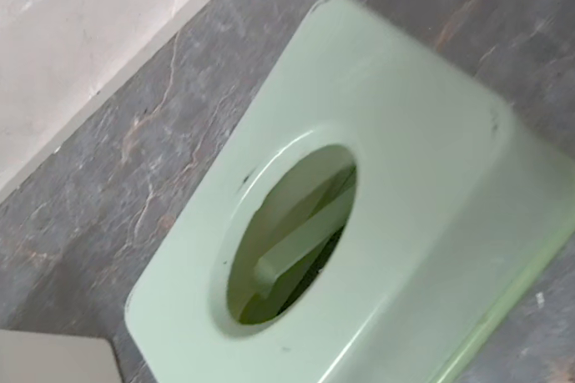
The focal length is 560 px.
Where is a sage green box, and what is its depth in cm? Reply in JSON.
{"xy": [381, 209], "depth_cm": 20.3}
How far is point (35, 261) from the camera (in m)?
0.492
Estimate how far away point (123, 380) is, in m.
0.401
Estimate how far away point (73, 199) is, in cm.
47.8
